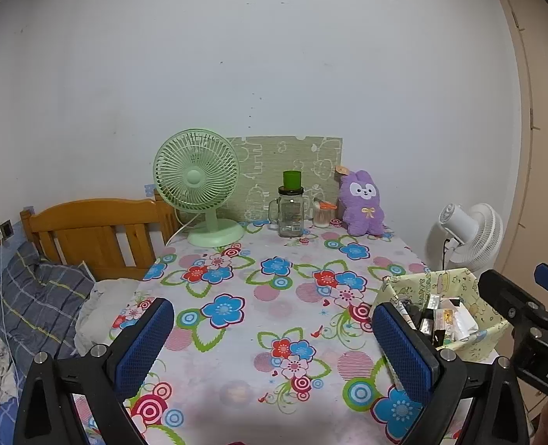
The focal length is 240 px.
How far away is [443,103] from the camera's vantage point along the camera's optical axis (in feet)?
2.18

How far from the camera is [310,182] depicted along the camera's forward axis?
779 millimetres

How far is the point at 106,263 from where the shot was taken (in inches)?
32.20

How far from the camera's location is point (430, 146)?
2.402 feet

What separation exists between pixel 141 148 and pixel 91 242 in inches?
17.99

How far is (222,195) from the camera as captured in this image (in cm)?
57.6

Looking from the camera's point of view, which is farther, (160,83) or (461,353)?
(160,83)

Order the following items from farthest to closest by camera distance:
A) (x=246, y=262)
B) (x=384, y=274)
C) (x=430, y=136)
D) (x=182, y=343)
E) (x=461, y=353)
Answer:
(x=430, y=136)
(x=246, y=262)
(x=384, y=274)
(x=182, y=343)
(x=461, y=353)

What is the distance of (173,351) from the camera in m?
0.32

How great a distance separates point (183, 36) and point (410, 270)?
953 mm

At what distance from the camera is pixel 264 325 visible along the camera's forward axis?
1.239ft

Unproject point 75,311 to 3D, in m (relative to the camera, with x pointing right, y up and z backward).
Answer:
(-0.705, -0.309, -0.586)

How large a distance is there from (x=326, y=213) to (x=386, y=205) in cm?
27.1

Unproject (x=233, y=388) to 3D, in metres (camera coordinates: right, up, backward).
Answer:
(-0.055, -0.223, -0.263)

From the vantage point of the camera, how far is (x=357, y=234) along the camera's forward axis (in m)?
0.69

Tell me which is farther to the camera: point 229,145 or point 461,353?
point 229,145

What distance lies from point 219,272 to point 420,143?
2.638 ft
